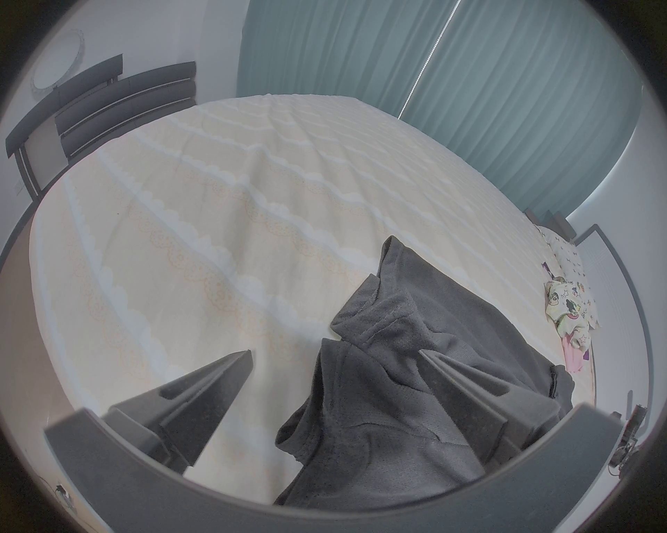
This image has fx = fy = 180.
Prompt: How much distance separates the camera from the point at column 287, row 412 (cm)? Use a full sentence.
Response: Seen from the camera, the point at column 287, row 412 lies at a depth of 8.5 centimeters.

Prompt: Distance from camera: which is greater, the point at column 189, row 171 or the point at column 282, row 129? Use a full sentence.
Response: Out of the point at column 189, row 171 and the point at column 282, row 129, the one further from the camera is the point at column 282, row 129.

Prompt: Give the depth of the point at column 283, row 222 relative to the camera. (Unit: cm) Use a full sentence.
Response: The point at column 283, row 222 appears at a camera distance of 15.9 centimeters.

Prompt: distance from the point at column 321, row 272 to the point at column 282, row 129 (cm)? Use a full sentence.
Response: The point at column 282, row 129 lies at a distance from the point at column 321, row 272 of about 30.1 centimeters.

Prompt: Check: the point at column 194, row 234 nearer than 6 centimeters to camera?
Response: nope

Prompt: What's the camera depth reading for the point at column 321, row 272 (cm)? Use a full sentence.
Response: Judging by eye, the point at column 321, row 272 is 14.4 centimeters from the camera.

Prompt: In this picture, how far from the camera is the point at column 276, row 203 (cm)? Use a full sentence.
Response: The camera sees the point at column 276, row 203 at a depth of 16.9 centimeters.

